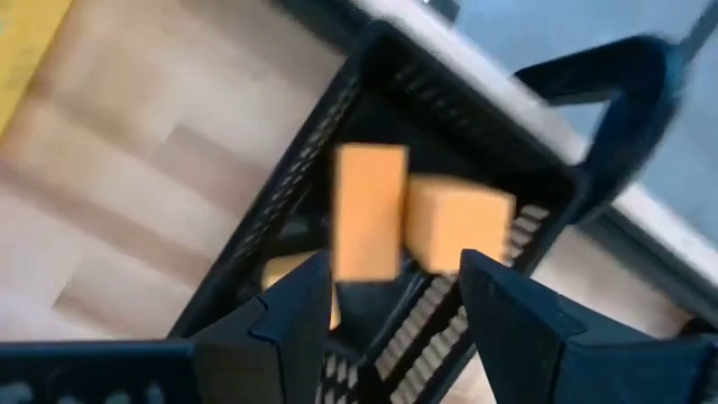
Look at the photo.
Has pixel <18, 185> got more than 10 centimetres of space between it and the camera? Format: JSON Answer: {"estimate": true}
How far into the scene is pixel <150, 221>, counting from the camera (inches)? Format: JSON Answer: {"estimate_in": 7.1}
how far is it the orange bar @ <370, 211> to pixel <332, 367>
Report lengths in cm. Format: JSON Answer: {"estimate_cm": 9.0}
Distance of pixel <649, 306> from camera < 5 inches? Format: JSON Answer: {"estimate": false}
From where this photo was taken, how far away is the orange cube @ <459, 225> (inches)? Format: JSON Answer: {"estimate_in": 5.5}
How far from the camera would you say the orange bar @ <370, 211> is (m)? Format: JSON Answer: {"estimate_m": 0.162}
